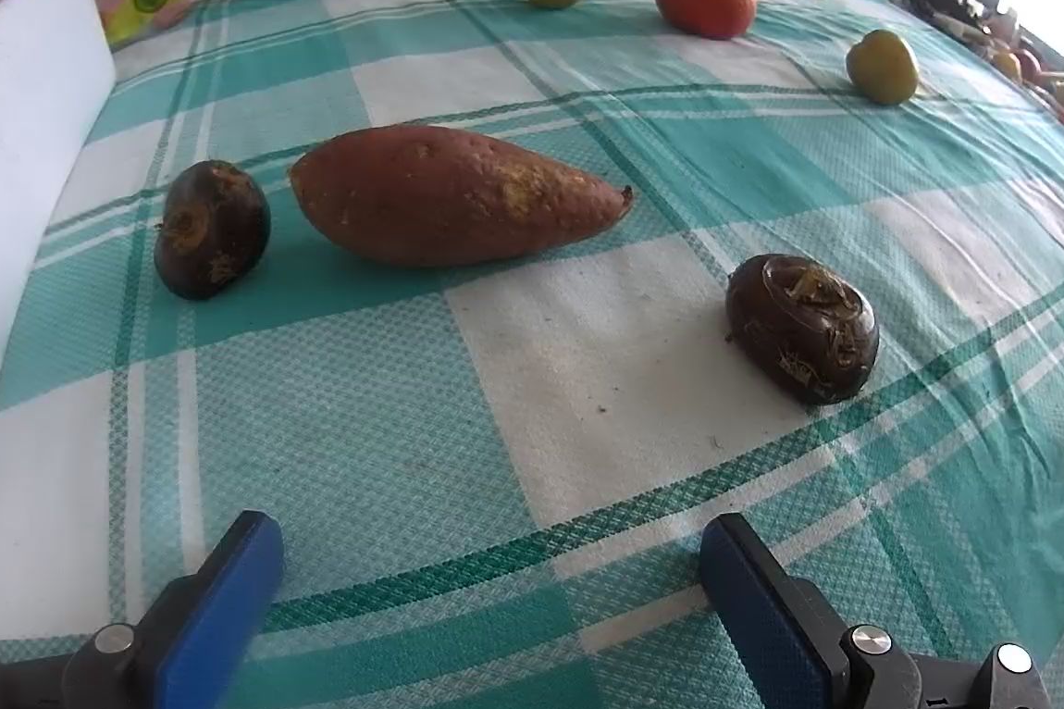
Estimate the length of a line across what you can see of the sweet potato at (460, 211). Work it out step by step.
True size ≈ 3.7 cm
Opposite edges: (460, 130), (460, 265)
Size in pixels = 265 - 130 = 135 px
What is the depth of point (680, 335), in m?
0.148
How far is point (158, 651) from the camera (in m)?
0.064
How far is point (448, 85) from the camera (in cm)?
24.1
